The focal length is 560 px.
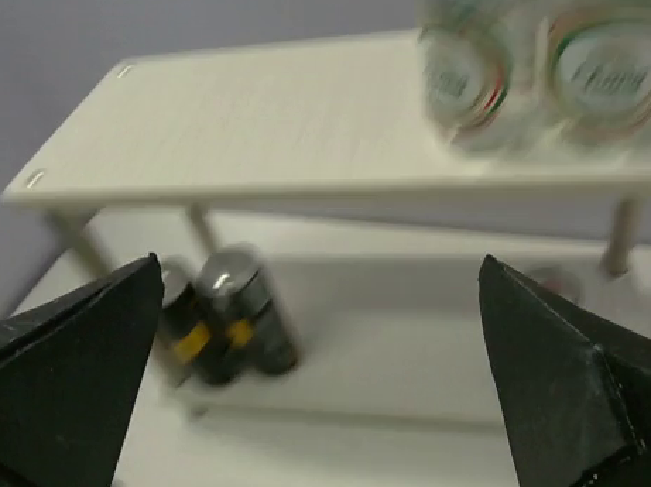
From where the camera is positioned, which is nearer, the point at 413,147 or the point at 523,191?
the point at 523,191

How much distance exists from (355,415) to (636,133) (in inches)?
14.44

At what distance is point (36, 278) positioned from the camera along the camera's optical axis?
0.898 metres

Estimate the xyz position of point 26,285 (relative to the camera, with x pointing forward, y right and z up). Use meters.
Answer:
(0.885, -0.471, -0.066)

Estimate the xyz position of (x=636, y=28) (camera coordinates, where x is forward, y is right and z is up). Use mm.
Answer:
(240, 141, 97)

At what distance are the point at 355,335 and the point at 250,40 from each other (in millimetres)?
345

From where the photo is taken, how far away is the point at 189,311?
50.3 centimetres

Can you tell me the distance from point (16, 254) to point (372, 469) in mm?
635

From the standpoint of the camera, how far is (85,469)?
111 millimetres

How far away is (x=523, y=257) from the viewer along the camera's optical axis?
2.287ft

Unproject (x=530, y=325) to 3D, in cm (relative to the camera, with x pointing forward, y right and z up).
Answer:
(10.8, 4.0, -1.6)

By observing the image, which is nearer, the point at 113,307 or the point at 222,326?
the point at 113,307

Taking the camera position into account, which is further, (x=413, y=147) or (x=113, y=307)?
(x=413, y=147)

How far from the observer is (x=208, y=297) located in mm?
496

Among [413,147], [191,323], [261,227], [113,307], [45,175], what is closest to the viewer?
[113,307]

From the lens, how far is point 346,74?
0.423 m

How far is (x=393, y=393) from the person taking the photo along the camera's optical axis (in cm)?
55.3

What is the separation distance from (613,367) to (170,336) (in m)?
0.471

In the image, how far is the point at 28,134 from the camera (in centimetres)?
82.0

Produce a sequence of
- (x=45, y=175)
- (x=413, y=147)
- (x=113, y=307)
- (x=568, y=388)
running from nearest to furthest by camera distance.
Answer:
(x=568, y=388) < (x=113, y=307) < (x=413, y=147) < (x=45, y=175)

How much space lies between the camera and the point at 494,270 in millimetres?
136

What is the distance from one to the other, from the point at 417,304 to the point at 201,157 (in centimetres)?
33.0

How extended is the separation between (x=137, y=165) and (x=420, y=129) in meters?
0.197
